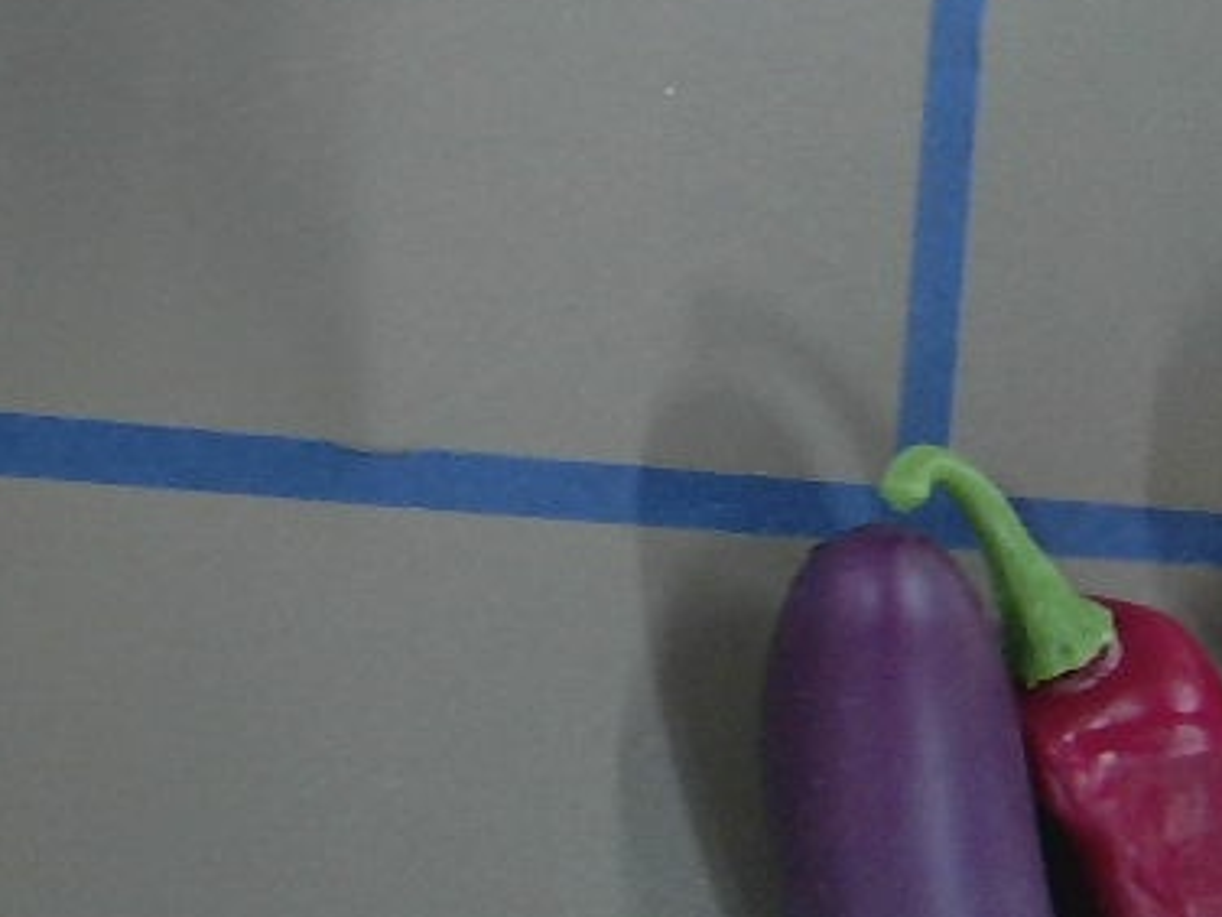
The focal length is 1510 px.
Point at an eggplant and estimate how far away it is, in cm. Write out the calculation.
Location: (898, 785)
Opposite edges: (776, 859), (1036, 798)
Size in the image = √((1036 - 776)² + (859 - 798)²) = 267 px
True size ≈ 3.9 cm
Distance = focal length · true size / size in the image = 1510 · 3.9 / 267 = 22.1 cm
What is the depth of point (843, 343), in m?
0.257
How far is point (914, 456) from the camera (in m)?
0.251
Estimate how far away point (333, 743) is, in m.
0.245
